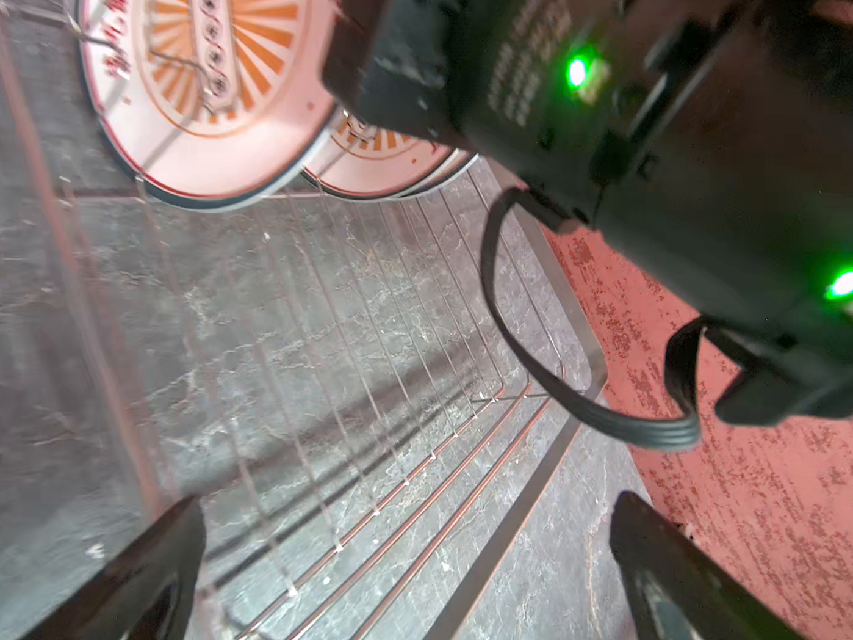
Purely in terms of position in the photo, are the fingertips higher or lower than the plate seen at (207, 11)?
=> Lower
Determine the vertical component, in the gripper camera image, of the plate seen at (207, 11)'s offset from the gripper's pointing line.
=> Up by 107 millimeters
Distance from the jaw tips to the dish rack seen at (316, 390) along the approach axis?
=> Roughly 151 millimeters
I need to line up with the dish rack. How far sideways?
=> Left by 57 millimeters
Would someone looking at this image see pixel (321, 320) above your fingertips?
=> Yes
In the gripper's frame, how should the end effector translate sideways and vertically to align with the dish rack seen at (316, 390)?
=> Left by 57 millimeters and down by 92 millimeters
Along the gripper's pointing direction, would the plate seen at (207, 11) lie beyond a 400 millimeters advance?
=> No
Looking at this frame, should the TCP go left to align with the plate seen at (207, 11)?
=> Yes
